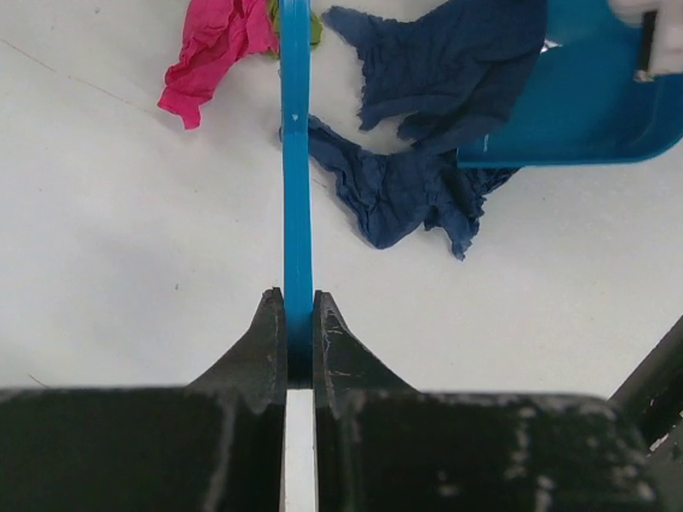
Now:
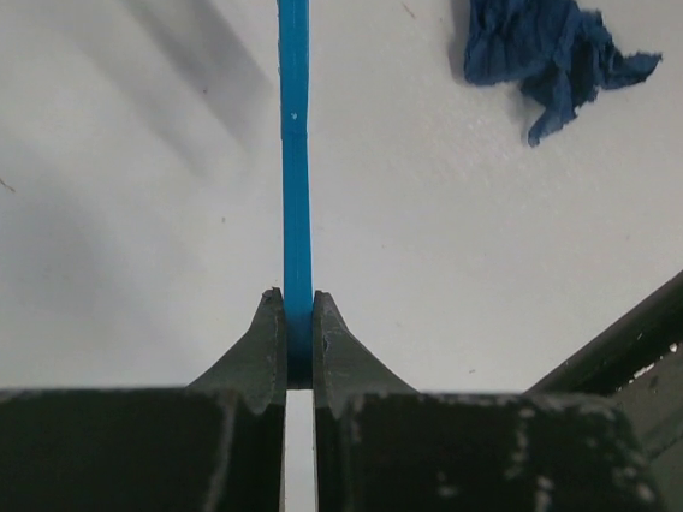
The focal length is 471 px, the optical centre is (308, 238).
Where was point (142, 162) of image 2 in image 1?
[143, 353]
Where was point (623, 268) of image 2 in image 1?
[597, 348]
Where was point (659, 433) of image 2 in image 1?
out of view
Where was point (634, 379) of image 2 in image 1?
[651, 452]
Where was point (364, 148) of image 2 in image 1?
hidden
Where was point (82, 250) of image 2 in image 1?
hidden
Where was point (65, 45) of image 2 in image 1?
[70, 281]
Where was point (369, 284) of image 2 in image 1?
hidden
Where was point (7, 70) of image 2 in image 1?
[35, 309]
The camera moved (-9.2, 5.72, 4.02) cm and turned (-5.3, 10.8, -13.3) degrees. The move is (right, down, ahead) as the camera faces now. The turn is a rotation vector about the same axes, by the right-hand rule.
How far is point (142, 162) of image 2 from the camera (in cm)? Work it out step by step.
In image 1: (143, 353)
Lens distortion: small
With the camera's turn undone = (143, 353) rotated by (5.3, -10.8, 13.3) degrees = (19, 262)
Shift in x = 19 − 142 = -123 px
Pixels from centre = 19 − 308 = -289 px
Depth = (focal length × move right − pixels from centre × move ahead) / shift = (471 × (-9.2) − (-289) × 4.02) / (-123) = (-4333.2 − (-1161.78)) / (-123) = -3171.42 / (-123) = 25.8 cm
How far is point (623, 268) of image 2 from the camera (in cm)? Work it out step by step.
In image 1: (597, 348)
Lens distortion: small
With the camera's turn undone = (597, 348) rotated by (5.3, -10.8, 13.3) degrees = (459, 343)
Shift in x = 459 − 623 = -164 px
Pixels from centre = 459 − 308 = 151 px
Depth = (focal length × move right − pixels from centre × move ahead) / shift = (471 × (-9.2) − 151 × 4.02) / (-164) = (-4333.2 − 607.02) / (-164) = -4940.22 / (-164) = 30.1 cm
